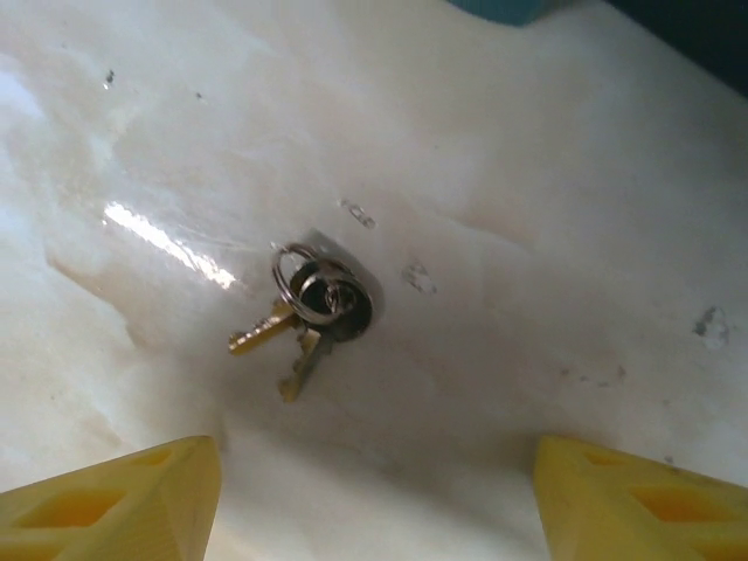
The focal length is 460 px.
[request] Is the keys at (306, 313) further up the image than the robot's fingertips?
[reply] Yes.
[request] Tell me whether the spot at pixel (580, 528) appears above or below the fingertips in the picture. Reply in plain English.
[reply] In the picture, the spot at pixel (580, 528) is below the fingertips.
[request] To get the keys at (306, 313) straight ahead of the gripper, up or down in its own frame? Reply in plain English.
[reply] In the gripper's frame, the vertical direction toward the keys at (306, 313) is up.
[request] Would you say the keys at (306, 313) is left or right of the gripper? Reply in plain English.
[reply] With the gripper as reference, the keys at (306, 313) sits to the left.
